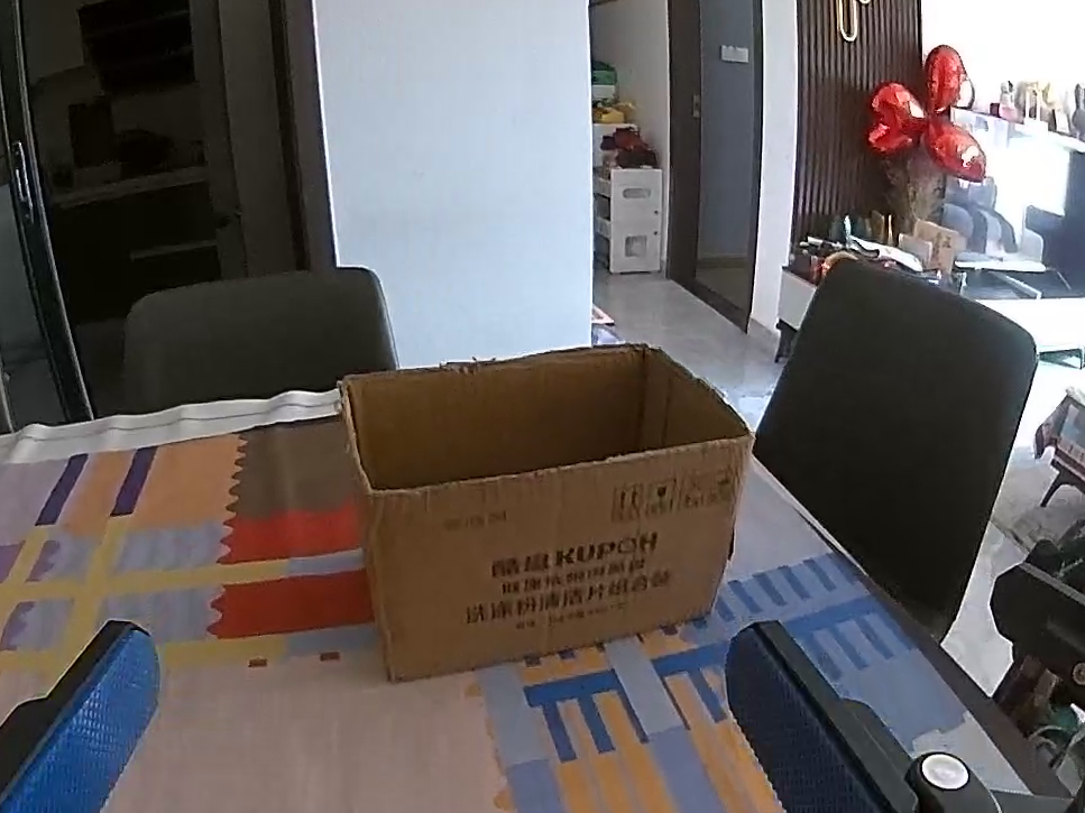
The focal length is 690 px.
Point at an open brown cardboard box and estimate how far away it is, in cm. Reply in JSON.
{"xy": [546, 510], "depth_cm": 36.9}
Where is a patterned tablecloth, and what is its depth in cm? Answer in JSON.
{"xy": [339, 791], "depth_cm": 35.0}
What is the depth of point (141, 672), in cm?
10.6
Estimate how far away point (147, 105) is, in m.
3.074
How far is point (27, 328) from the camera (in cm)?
158.9
